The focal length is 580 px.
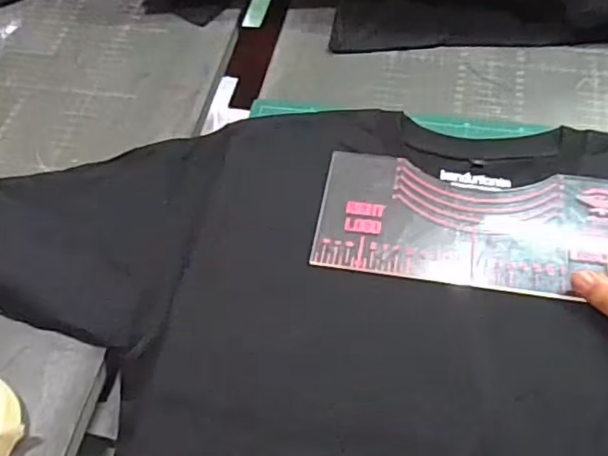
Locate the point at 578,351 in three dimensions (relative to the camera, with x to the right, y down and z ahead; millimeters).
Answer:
(200, 90, 418)

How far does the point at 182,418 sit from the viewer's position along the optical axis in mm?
426

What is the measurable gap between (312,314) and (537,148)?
0.25 m

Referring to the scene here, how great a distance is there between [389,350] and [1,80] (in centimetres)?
49.7

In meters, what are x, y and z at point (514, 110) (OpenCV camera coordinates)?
(0.202, -0.113, 0.553)

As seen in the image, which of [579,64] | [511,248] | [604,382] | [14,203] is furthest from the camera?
[579,64]

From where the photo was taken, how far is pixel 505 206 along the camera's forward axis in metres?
0.49

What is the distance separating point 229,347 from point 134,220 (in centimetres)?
14.8

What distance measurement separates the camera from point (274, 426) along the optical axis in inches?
16.34

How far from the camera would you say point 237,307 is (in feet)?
1.54

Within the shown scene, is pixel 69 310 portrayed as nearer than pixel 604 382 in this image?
No

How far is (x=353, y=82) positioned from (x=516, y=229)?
223 millimetres

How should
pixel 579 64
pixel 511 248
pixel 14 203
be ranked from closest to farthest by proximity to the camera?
pixel 511 248
pixel 14 203
pixel 579 64

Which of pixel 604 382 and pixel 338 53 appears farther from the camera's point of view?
pixel 338 53

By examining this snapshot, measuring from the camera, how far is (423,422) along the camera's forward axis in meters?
0.40

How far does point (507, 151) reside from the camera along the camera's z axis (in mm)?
521

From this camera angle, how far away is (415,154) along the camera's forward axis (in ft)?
1.72

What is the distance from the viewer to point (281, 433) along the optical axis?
0.41m

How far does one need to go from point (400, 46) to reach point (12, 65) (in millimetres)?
419

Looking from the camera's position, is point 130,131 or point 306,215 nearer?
point 306,215

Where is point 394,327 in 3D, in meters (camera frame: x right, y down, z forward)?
(0.069, 0.076, 0.440)

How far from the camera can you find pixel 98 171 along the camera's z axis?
55.2 centimetres

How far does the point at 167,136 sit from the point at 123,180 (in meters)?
0.07
